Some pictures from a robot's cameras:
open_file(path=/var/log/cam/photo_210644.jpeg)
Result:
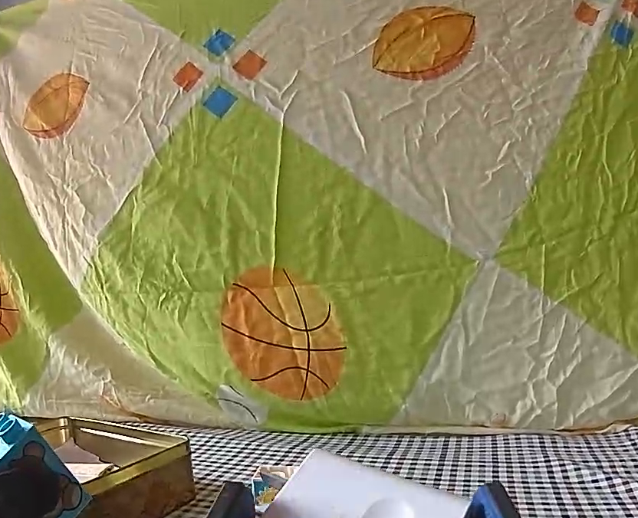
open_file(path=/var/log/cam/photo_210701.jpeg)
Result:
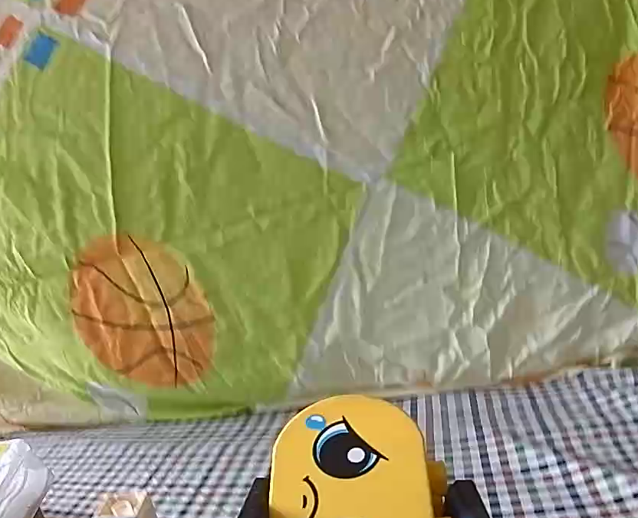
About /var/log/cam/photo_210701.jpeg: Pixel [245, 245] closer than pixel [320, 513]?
no
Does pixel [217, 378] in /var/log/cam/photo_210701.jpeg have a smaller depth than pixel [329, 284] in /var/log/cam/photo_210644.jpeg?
yes
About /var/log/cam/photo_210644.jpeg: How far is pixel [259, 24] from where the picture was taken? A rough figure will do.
approx. 61 cm
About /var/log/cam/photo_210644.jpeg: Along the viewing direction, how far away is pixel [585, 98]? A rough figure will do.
approx. 52 cm
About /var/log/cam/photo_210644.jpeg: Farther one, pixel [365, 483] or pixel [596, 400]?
pixel [596, 400]
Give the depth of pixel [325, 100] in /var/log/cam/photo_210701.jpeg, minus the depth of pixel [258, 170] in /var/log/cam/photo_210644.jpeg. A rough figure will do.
-17 cm
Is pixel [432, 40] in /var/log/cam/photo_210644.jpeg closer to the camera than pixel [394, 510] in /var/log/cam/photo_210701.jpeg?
no
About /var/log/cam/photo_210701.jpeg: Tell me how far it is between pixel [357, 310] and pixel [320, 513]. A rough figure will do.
approx. 33 cm
